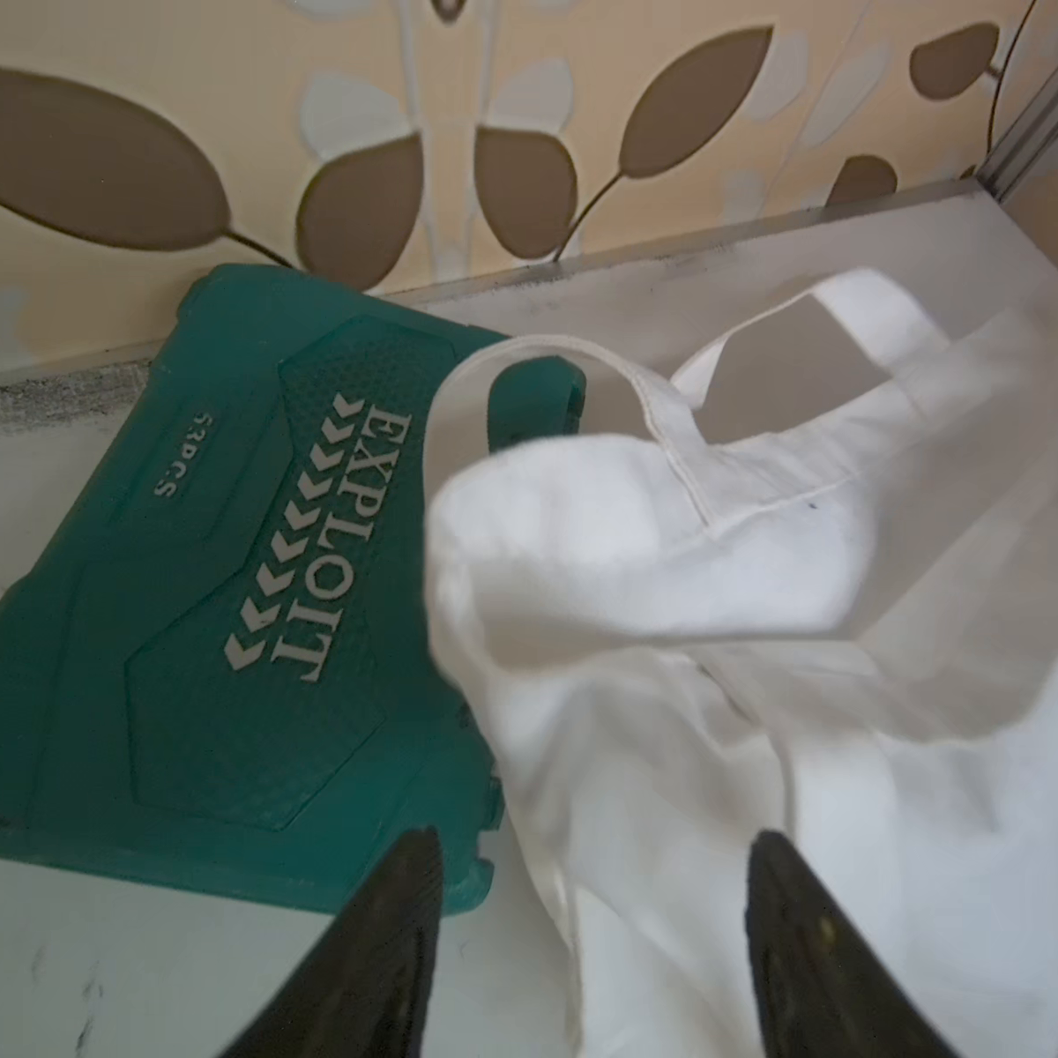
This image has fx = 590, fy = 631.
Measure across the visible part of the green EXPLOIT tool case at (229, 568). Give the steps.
Real span ≈ 24.4 cm
Edge pixels: (176, 887), (279, 269)
Span in pixels = √((279 − 176)² + (887 − 269)²) = 627 px
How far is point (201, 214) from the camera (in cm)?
29.5
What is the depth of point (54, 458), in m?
0.28
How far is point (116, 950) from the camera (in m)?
0.21
